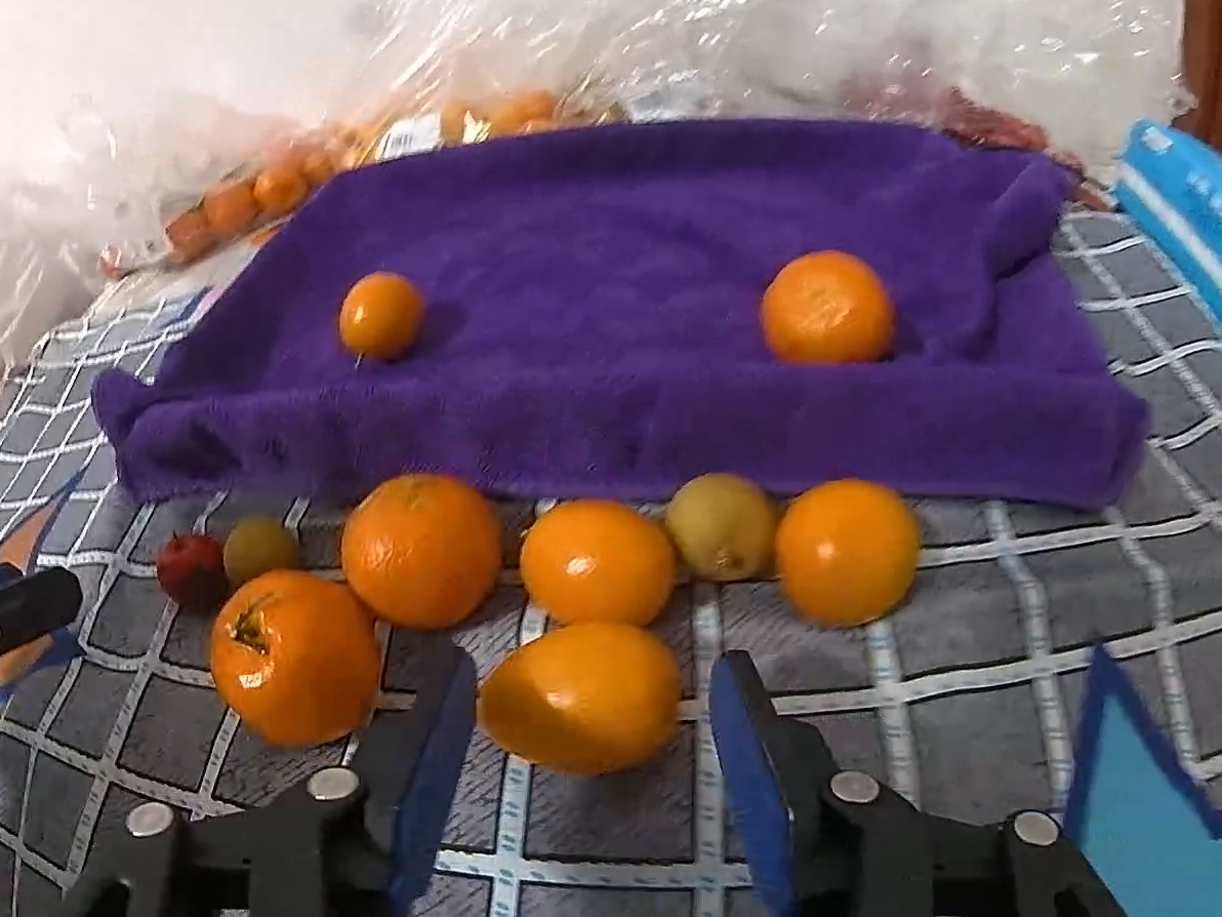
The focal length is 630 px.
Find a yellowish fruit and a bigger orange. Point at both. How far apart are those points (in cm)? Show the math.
Yellowish fruit: at (722, 526), depth ≈ 14.4 cm
Bigger orange: at (829, 308), depth ≈ 16.9 cm
Gap across the image ≈ 7.4 cm
Depth gap = 16.9 - 14.4 = 2.5 cm
Total distance = sqrt(gap across the image^2 + depth gap^2) = sqrt(7.4^2 + 2.5^2) = 7.8 cm
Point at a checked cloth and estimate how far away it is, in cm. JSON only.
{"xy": [1043, 629], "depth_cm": 12.6}
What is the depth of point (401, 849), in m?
0.067
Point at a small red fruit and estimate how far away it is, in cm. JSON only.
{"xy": [192, 569], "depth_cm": 16.7}
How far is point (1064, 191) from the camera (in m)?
0.154
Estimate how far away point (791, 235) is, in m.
0.244
